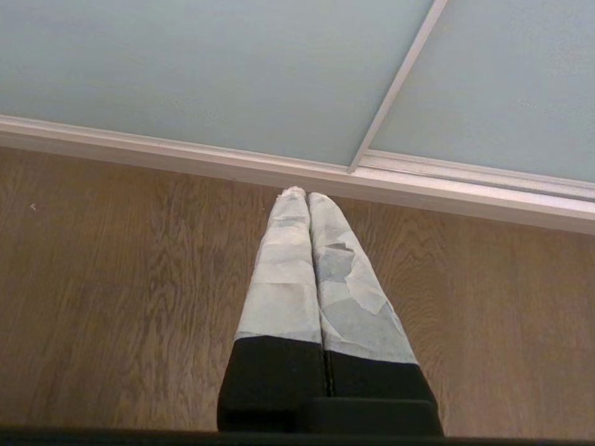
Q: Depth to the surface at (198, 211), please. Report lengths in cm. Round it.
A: About 71 cm
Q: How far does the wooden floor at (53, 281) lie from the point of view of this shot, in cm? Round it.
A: About 63 cm
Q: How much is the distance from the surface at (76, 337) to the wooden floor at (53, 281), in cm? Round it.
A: About 10 cm
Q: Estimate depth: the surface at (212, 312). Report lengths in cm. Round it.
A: About 65 cm
